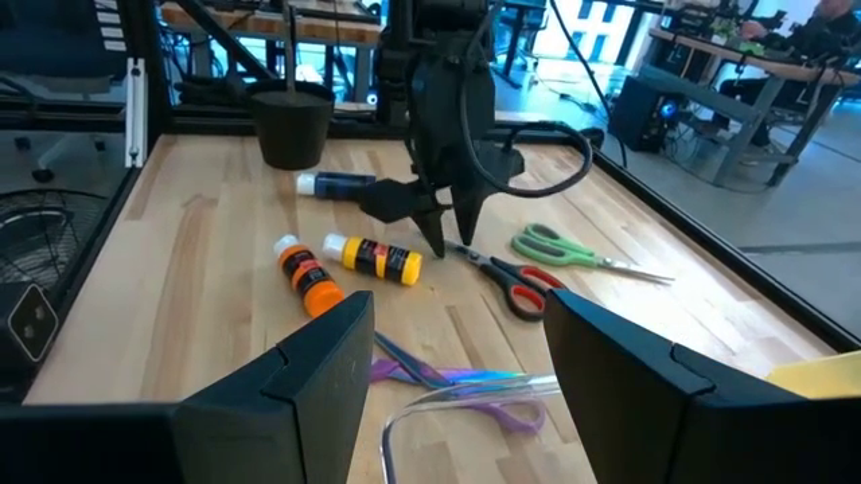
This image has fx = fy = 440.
If a robot sorting these two by position mixed up its rule and ordered them right-to-left instead of left-to-right, which comes first, the yellow paint bottle @ (384, 261) or the green-handled scissors @ (540, 244)?
Answer: the green-handled scissors
In a depth visualization where nearer surfaces are drawn brighter, which would appear brighter, the green-handled scissors @ (540, 244) or the purple scissors @ (420, 370)?
Answer: the purple scissors
To keep the green-handled scissors @ (540, 244) from colliding with the yellow paint bottle @ (384, 261), which sideways direction in the image should it not be moved, right or left?
Answer: left
If the only one of the purple scissors @ (420, 370) and the green-handled scissors @ (540, 244) left unmoved is the one nearest the lens, is the green-handled scissors @ (540, 244) left unmoved?
Answer: no
